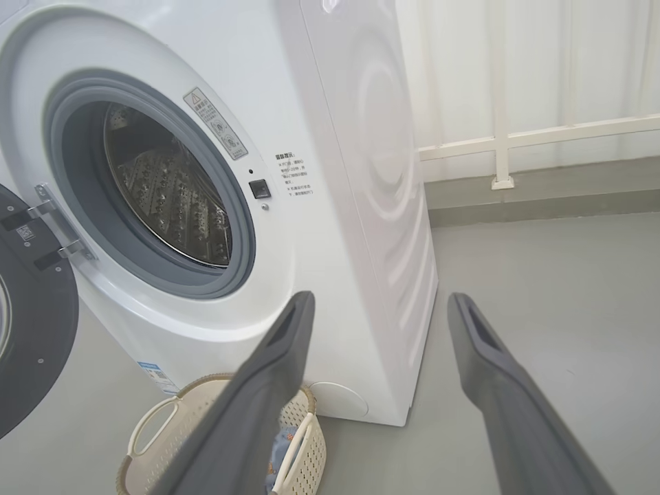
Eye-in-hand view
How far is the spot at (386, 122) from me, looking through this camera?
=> Approx. 0.544m.
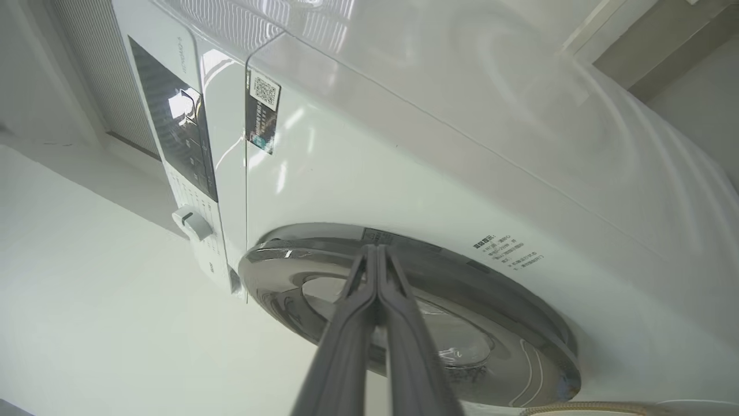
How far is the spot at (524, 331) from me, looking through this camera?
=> Approx. 0.215m.
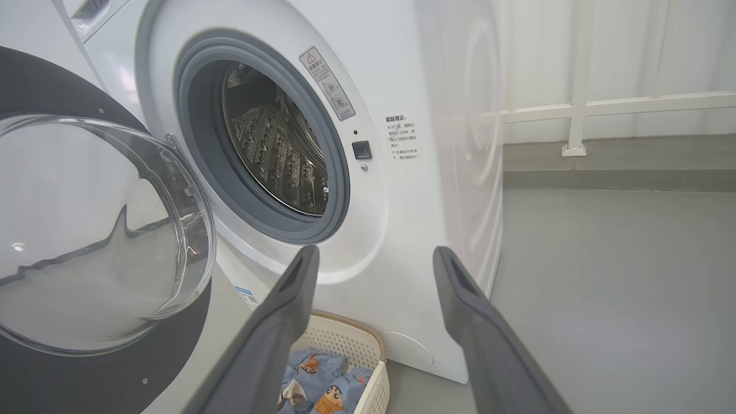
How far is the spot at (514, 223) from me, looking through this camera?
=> Approx. 0.897m.
